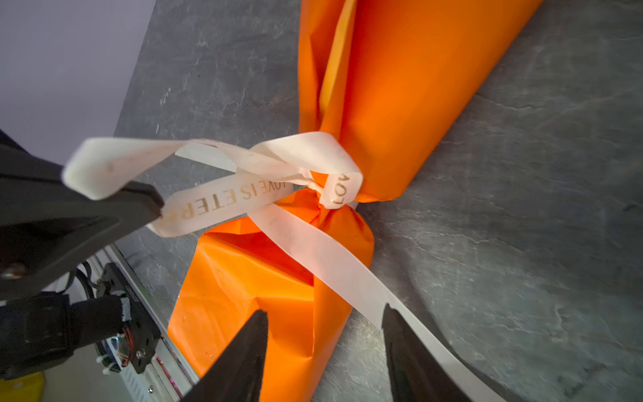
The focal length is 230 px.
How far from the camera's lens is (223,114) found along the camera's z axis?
329 millimetres

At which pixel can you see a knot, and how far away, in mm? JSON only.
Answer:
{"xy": [315, 184], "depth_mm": 178}

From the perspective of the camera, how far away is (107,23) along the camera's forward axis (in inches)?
17.72

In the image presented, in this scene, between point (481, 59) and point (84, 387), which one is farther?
point (84, 387)

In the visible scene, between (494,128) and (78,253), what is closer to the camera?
(78,253)

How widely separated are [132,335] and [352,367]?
37.1cm

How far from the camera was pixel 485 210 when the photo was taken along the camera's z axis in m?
0.175

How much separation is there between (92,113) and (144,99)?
0.149 meters

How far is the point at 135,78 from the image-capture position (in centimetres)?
47.3

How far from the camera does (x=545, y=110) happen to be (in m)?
0.165

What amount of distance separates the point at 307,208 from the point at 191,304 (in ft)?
0.392

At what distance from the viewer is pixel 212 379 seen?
6.1 centimetres

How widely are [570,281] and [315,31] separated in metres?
0.241

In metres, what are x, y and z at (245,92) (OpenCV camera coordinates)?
(-0.111, -0.131, 0.313)

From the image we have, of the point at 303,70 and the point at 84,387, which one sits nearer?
the point at 303,70

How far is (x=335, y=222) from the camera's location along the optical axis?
0.165 meters

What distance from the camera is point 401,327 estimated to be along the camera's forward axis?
0.078m

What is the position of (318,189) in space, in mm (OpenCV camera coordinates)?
(-5, -3, 179)
